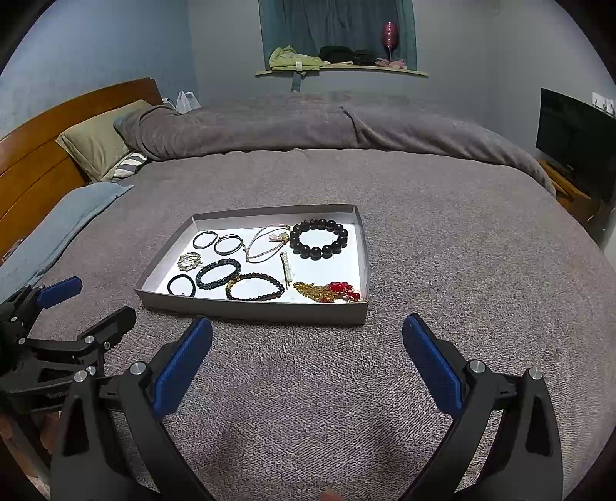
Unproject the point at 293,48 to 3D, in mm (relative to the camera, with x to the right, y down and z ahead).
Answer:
(-123, -2133, 1795)

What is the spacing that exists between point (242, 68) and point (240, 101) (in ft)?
3.507

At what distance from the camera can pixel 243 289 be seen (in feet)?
0.937

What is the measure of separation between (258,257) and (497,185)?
0.603 m

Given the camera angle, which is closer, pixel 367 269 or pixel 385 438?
pixel 385 438

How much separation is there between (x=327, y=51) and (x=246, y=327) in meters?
2.453

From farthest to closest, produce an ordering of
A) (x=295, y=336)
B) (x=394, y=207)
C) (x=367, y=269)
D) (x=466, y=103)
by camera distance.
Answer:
1. (x=466, y=103)
2. (x=394, y=207)
3. (x=367, y=269)
4. (x=295, y=336)

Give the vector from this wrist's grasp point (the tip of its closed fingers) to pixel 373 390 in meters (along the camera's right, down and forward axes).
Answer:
(0.056, 0.079, 0.039)

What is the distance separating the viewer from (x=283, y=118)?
0.731 meters

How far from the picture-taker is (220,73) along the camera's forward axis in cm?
172.9

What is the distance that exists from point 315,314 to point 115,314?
0.176 metres

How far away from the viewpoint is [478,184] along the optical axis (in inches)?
17.97

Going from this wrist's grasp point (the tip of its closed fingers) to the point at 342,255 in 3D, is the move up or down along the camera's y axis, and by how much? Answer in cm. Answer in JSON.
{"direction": "up", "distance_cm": 3.3}

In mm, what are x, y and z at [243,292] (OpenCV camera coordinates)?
(-76, 48, 282)

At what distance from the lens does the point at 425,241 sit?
1.037ft

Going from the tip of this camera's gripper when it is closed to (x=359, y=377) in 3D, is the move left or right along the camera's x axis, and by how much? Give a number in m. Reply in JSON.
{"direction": "right", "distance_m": 0.047}

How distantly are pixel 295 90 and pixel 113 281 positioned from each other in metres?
2.185

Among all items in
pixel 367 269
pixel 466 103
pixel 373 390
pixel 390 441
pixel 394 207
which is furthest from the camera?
pixel 466 103

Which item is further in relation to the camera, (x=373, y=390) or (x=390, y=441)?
(x=373, y=390)

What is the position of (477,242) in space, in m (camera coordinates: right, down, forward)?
(0.270, -0.015, 0.298)

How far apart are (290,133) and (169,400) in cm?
78.4

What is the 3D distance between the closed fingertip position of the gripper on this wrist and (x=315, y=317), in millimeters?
102

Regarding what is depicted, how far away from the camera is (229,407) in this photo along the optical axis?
168mm

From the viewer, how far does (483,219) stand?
34.3cm

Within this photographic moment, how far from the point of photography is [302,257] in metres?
0.321

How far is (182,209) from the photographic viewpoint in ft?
1.589

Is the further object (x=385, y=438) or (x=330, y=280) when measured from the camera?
(x=330, y=280)
